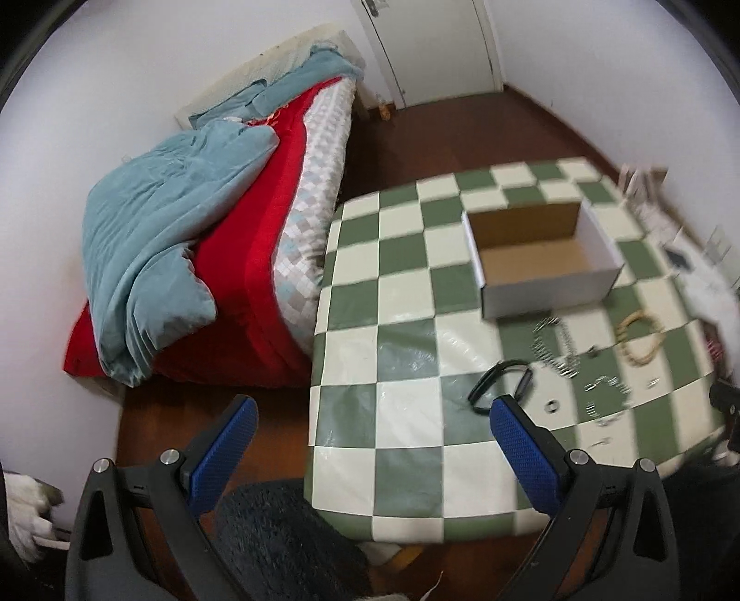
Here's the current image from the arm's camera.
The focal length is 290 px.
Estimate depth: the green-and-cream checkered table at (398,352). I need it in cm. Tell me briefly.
Around 34.9 cm.
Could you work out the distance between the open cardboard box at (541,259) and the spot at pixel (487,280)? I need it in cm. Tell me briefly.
Looks like 8.9 cm.
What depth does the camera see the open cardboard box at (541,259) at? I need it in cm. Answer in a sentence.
I'd say 34.0 cm.
